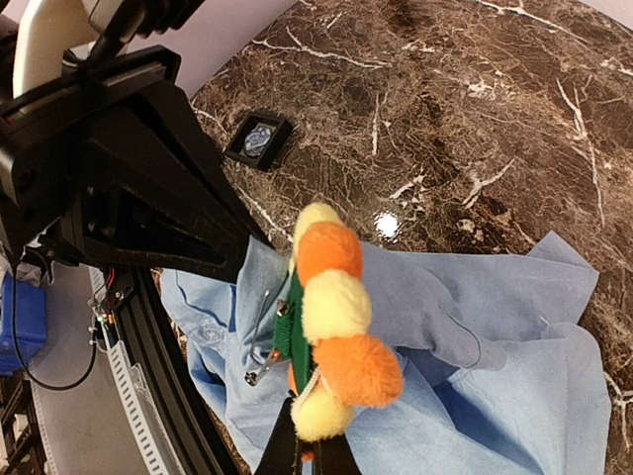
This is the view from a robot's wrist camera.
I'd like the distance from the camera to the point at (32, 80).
73 millimetres
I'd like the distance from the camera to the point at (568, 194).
242 millimetres
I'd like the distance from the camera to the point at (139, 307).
438 millimetres
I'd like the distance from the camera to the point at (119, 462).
372 millimetres
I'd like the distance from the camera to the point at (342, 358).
66 millimetres
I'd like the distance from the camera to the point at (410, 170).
321 millimetres
